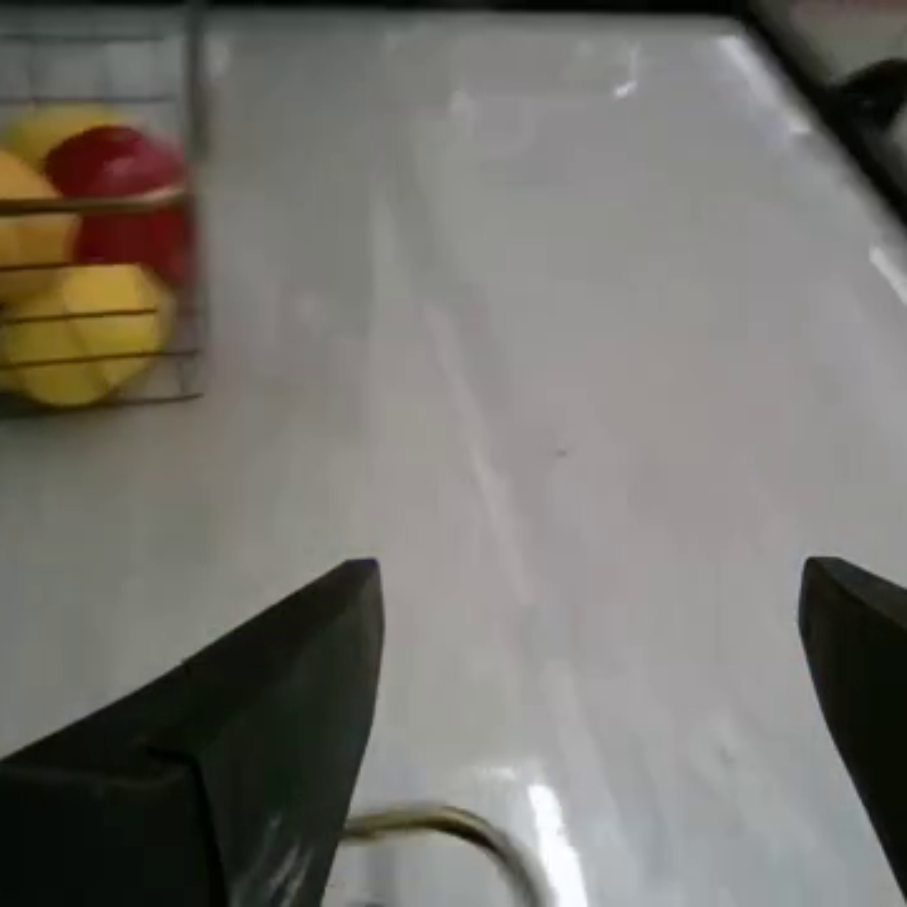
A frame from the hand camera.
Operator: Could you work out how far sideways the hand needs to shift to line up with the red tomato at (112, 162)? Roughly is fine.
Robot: 187mm left
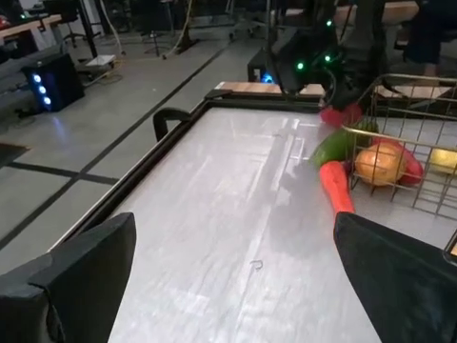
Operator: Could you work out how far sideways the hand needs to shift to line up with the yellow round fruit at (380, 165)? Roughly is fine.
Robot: 243mm right
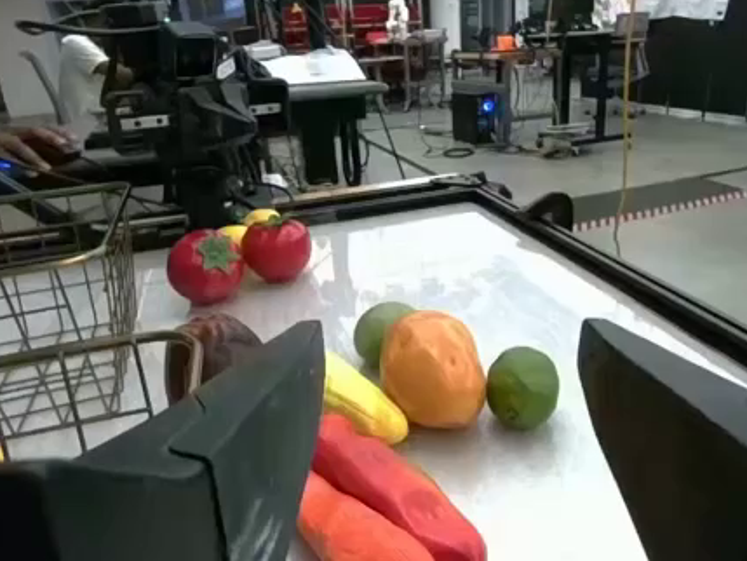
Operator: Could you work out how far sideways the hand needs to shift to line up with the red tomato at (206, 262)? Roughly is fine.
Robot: 189mm left
